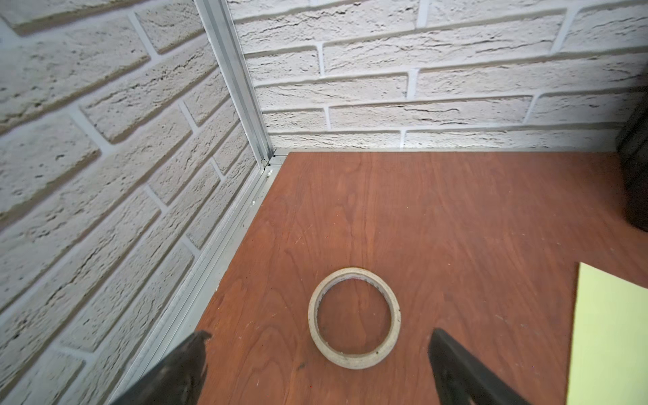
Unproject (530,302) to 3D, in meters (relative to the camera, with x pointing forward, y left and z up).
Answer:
(0.223, -0.208, -0.086)

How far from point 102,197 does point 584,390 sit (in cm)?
44.2

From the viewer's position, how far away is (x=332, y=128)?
0.475m

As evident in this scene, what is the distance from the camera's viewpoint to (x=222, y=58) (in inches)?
14.02

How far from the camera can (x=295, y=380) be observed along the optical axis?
21.3 cm

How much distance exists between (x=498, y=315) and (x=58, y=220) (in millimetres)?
406

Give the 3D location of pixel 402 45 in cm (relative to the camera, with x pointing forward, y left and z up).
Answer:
(35.1, -12.8, 23.7)

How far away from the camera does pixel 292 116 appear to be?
47.6 centimetres

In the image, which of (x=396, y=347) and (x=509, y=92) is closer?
(x=396, y=347)

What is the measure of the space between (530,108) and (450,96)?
123 millimetres

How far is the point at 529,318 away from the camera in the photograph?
0.214 meters

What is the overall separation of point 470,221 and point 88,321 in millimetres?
434

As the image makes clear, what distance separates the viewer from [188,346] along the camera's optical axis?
82 mm

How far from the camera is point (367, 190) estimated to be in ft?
1.200

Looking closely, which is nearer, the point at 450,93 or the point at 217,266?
the point at 217,266

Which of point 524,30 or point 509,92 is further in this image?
point 509,92

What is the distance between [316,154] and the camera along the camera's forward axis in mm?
461
